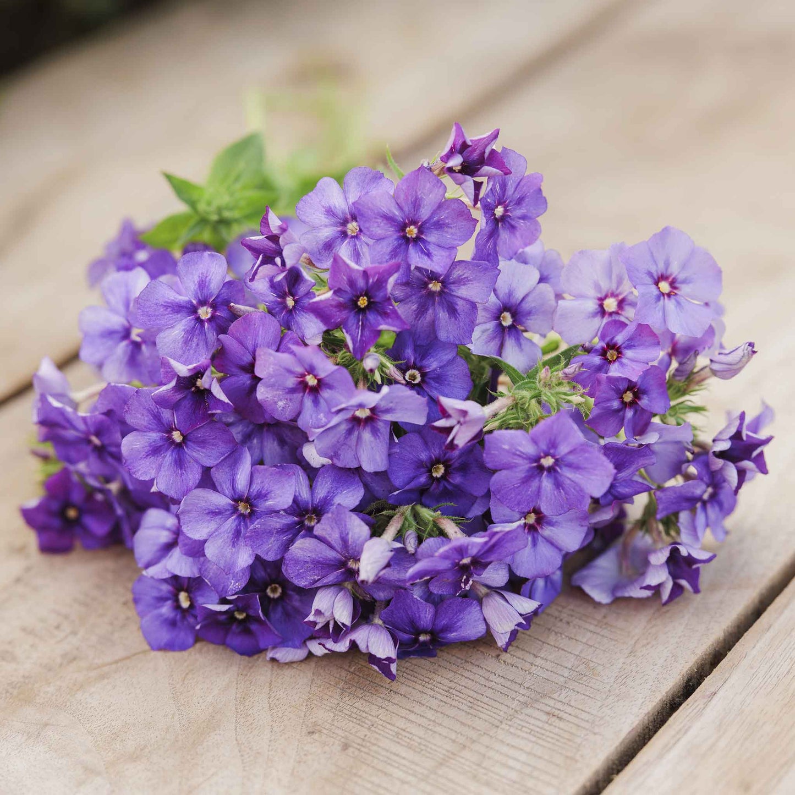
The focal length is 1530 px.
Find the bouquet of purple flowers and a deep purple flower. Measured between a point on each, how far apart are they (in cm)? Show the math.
Bouquet of purple flowers: pixel (389, 414), depth ≈ 29.0 cm
Deep purple flower: pixel (547, 467), depth ≈ 29.2 cm
Gap across the image ≈ 3.2 cm
Depth gap = 29.2 − 29.0 = 0.2 cm
Distance = √(gap across the image² + depth gap²) = √(3.2² + 0.2²) = 3.2 cm
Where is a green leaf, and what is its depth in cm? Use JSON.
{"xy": [239, 166], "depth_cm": 39.5}
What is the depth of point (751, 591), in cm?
33.4
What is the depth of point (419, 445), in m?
0.300
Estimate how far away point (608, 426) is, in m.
0.305
